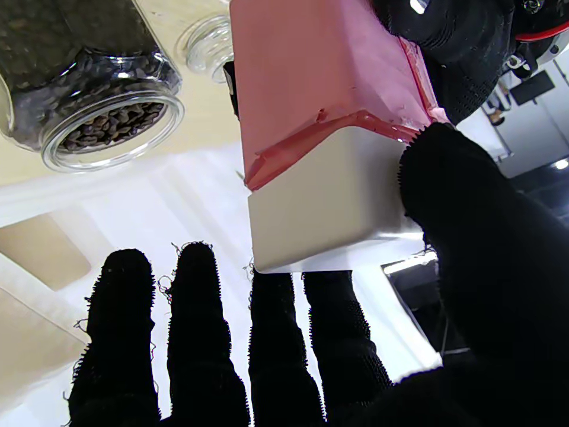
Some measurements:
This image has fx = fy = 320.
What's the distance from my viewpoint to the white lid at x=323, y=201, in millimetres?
94 millimetres

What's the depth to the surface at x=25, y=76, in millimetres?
167 millimetres

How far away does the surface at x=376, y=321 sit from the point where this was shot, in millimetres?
1065 millimetres

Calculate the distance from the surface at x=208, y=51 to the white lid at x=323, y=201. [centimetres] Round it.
37 centimetres

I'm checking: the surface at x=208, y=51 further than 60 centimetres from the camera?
No

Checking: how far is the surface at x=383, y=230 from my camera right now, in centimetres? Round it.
8 centimetres

